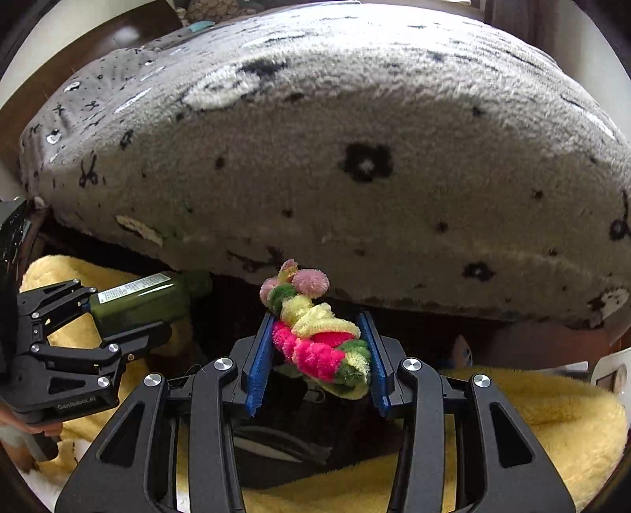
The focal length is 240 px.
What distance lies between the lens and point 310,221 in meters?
0.168

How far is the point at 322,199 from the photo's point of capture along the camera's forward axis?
14.8 cm

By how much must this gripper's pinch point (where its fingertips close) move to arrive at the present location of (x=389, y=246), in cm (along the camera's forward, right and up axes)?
(3.7, 5.3, 4.5)

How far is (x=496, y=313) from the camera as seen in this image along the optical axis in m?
0.211

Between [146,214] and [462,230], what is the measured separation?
286 millimetres

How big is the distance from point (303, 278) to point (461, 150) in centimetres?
11.1

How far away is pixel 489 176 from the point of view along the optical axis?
10.5 centimetres

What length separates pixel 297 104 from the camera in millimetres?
125

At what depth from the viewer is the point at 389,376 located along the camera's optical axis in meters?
0.071

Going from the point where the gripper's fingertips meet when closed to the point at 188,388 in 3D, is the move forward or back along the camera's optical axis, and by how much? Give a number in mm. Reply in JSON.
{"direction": "back", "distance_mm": 63}

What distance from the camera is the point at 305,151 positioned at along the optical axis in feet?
0.438

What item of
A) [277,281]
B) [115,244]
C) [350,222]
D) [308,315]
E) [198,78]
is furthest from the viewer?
[115,244]

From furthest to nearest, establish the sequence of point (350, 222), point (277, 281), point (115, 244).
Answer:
point (115, 244) → point (350, 222) → point (277, 281)

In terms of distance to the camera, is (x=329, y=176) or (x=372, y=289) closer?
(x=329, y=176)

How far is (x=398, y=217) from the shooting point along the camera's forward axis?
0.142 metres

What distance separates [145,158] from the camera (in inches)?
6.67

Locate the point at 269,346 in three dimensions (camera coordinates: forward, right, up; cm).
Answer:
(10.1, -2.0, -3.8)

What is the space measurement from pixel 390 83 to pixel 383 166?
55 millimetres

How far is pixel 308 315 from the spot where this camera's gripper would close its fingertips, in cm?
3.0

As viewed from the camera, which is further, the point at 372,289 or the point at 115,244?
the point at 115,244

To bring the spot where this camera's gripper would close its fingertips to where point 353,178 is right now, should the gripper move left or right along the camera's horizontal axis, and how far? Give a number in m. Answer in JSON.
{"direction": "right", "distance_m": 0.021}

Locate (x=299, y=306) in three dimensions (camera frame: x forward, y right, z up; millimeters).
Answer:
(110, -6, -21)

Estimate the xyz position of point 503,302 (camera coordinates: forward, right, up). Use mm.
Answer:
(184, 188, -42)

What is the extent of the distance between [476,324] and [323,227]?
48.7 centimetres

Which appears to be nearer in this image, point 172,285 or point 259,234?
point 172,285

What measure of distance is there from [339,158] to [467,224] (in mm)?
89

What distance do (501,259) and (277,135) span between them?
0.175 metres
